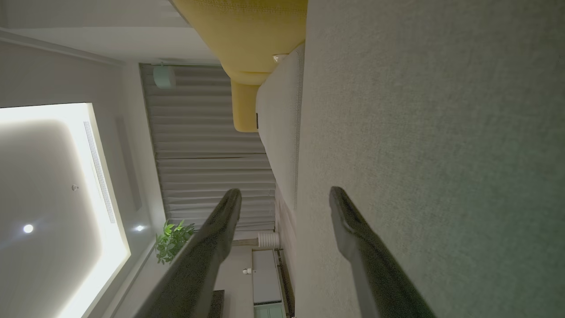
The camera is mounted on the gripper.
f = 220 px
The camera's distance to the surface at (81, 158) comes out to 255 cm.
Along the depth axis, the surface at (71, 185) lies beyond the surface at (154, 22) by 80 cm.
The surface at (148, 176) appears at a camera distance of 374 cm.
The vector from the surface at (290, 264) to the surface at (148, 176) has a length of 283 cm.
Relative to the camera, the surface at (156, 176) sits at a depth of 376 cm.
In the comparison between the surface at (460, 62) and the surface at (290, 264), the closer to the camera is the surface at (460, 62).
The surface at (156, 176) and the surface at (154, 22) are 280 cm apart.
